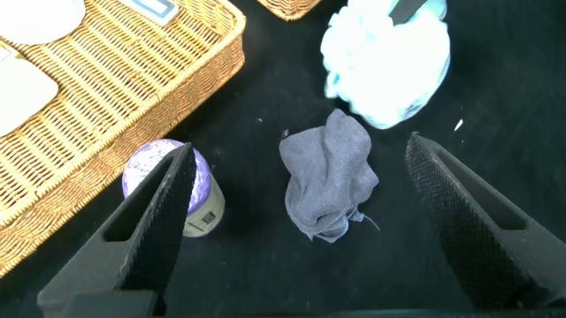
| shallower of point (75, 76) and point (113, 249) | point (113, 249) |
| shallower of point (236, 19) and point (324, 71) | point (236, 19) |
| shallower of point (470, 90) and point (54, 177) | point (54, 177) |
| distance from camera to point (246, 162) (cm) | 32.6 |
